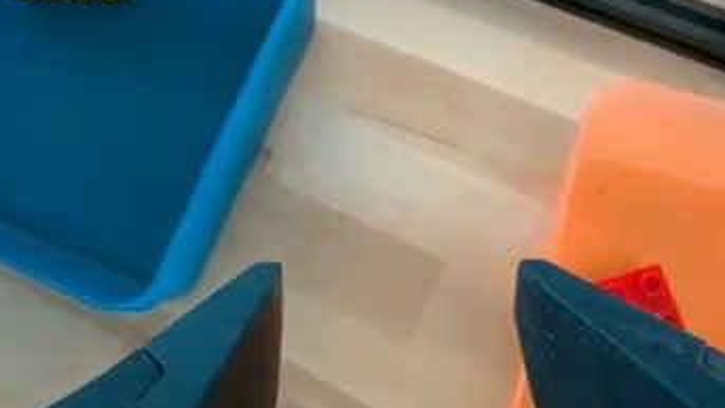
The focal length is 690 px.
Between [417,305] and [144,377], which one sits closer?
[144,377]

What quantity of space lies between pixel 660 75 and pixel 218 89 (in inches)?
8.58

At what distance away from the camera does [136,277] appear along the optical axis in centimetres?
32.9

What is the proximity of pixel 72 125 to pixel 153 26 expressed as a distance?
66mm

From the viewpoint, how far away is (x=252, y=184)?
33.7cm

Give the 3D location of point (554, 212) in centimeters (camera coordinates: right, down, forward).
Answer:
(8.9, 0.4, 32.3)

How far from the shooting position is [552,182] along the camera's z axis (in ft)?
1.070

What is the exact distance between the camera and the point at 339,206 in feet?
1.088

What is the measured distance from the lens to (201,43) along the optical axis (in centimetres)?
35.4

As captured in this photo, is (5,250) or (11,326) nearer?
(5,250)

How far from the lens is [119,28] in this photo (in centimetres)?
35.9

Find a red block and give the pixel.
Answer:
(641, 290)

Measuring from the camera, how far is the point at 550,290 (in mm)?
94

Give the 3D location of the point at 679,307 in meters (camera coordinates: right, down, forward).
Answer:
(0.141, 0.046, 0.309)

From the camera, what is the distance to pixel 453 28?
1.142ft

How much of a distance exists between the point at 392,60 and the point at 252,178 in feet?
0.301

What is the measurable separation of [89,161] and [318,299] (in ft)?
0.445
